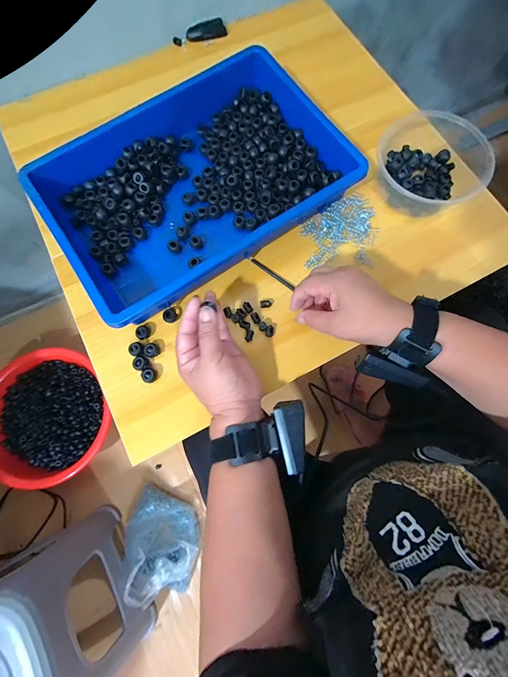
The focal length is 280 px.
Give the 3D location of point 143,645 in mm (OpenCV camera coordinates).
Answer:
(-250, 692, 641)

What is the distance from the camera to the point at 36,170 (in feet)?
1.11

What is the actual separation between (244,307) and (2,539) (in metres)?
0.85

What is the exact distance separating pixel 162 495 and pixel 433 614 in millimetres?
696

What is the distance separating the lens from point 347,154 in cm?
34.9

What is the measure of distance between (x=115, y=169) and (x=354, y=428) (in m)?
0.71

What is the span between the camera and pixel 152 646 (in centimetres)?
65.5

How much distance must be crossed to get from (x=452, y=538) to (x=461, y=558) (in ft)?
0.04

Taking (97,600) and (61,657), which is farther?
(97,600)

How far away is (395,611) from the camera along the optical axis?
157mm

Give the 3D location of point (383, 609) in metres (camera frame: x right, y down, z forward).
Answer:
(0.073, 0.154, 0.161)

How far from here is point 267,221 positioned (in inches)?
14.75

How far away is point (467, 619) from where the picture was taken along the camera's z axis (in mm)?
141

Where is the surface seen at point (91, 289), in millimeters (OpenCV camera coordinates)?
(-173, -52, 302)

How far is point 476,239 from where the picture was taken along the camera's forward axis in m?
0.38

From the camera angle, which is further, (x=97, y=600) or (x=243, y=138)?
(x=97, y=600)

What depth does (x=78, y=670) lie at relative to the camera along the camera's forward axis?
450 millimetres

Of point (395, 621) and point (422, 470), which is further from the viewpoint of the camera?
point (422, 470)

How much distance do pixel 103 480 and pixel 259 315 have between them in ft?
2.18

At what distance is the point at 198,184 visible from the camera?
1.266ft

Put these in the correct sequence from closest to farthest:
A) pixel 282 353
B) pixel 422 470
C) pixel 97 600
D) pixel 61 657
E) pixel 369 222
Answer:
pixel 422 470, pixel 282 353, pixel 369 222, pixel 61 657, pixel 97 600

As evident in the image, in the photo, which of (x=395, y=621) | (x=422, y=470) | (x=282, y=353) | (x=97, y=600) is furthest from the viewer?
(x=97, y=600)

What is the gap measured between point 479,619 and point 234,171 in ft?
1.52
